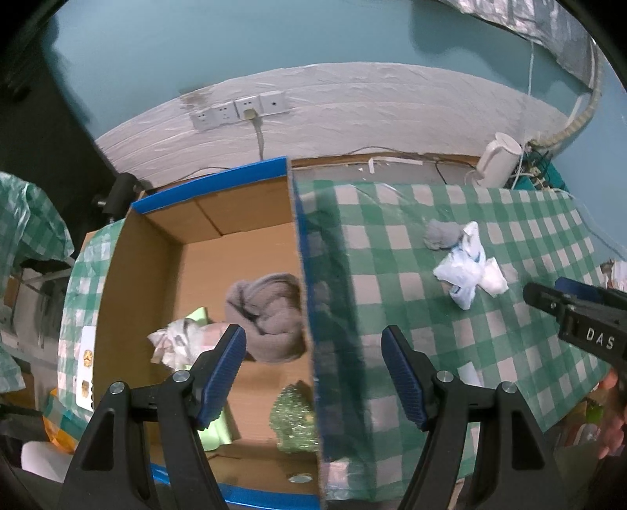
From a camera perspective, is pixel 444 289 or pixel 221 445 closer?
pixel 221 445

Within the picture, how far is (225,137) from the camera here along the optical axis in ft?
2.477

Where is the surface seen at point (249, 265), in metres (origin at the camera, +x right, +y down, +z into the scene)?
(-0.081, 0.001, 0.309)

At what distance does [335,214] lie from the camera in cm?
31.1

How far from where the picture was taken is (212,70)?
51.0 cm

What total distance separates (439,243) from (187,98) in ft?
2.761

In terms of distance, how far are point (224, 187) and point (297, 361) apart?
21.1cm

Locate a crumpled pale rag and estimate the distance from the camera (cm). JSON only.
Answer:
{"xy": [176, 341], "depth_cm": 22.3}

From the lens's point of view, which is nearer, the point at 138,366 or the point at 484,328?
the point at 138,366

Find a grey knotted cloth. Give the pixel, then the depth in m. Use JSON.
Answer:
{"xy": [267, 314], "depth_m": 0.181}

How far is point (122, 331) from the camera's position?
0.208 metres

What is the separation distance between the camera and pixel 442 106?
0.623 meters

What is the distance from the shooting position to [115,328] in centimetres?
19.9

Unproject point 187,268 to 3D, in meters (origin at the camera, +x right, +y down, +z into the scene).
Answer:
(-0.182, 0.005, 0.321)

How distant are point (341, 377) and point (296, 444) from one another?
0.084 metres

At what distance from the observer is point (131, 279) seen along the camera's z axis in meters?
0.242

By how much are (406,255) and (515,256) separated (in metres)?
0.205

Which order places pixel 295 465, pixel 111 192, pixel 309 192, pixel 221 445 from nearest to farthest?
1. pixel 295 465
2. pixel 221 445
3. pixel 309 192
4. pixel 111 192

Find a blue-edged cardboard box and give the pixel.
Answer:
[302,251]

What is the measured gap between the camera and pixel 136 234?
10.19 inches
